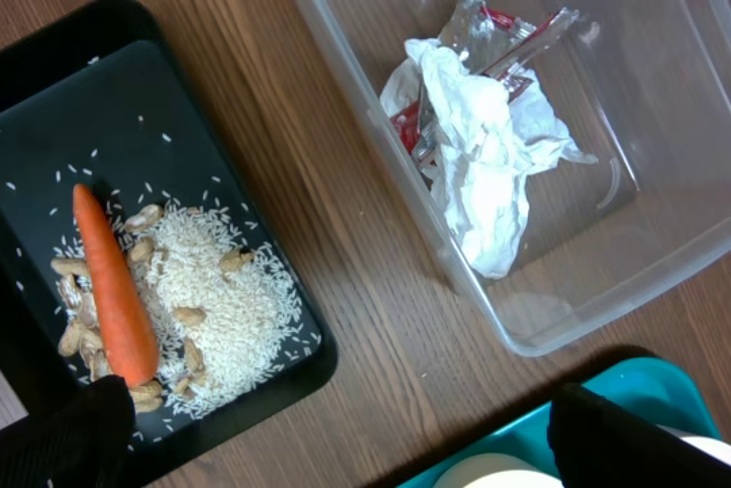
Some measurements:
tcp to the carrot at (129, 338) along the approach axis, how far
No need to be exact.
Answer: Moving straight along its axis, the tool tip reaches the level of the carrot after 0.15m.
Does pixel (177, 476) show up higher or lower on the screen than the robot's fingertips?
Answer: In the photo, pixel (177, 476) appears lower than the robot's fingertips.
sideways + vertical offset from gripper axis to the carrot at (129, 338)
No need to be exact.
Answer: The alignment correction needed for the carrot at (129, 338) in the end effector's frame is 0.14m left and 0.10m down.
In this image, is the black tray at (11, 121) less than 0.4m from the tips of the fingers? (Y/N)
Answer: Y
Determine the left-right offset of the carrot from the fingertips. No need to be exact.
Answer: Seen from the wrist camera, the carrot is offset from the fingertips by 0.14m left.
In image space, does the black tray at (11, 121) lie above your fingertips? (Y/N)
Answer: Y.
